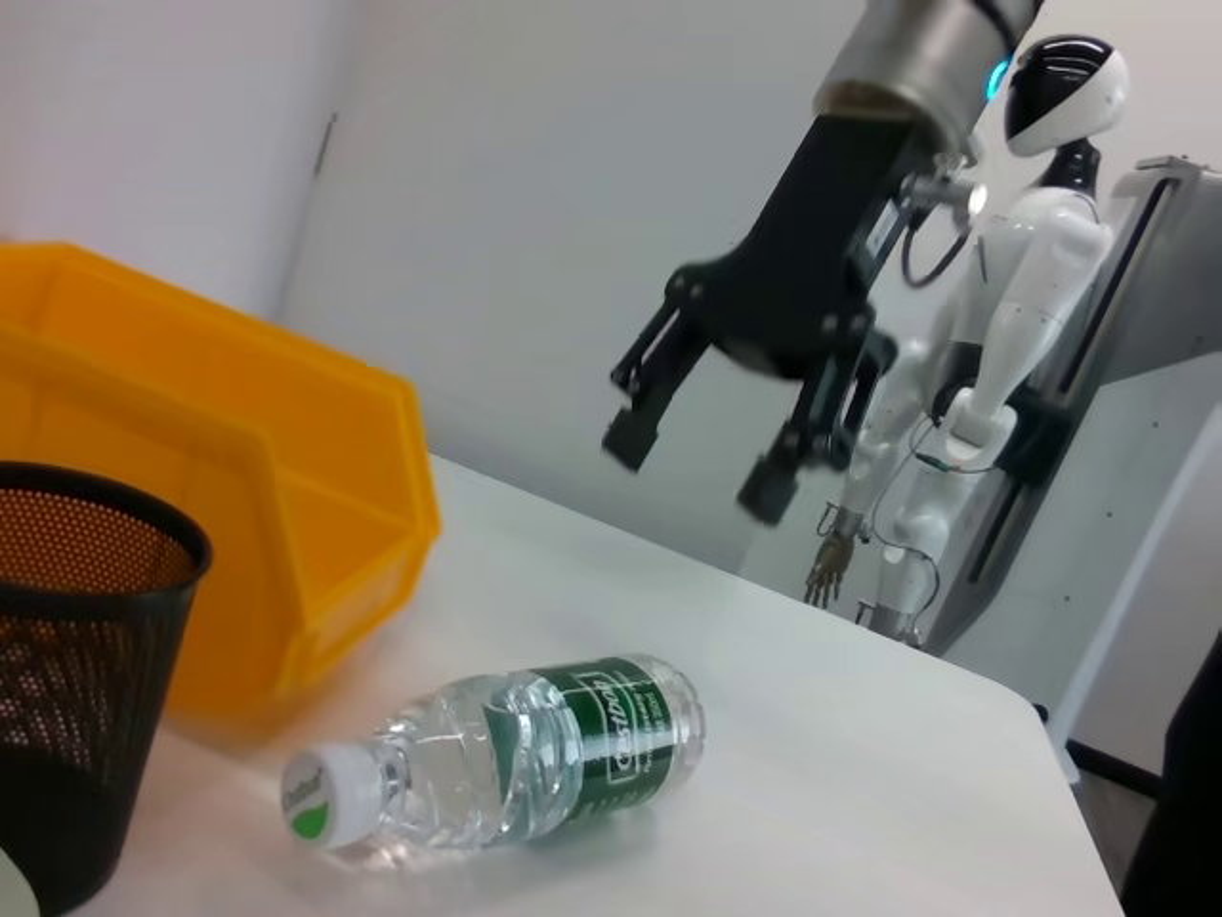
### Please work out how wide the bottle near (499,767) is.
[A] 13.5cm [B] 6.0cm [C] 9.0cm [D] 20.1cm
[B] 6.0cm

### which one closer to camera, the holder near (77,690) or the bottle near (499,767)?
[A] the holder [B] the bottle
[A] the holder

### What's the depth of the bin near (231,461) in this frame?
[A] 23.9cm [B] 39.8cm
[B] 39.8cm

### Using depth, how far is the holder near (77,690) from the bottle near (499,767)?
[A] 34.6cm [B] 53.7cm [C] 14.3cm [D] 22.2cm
[C] 14.3cm

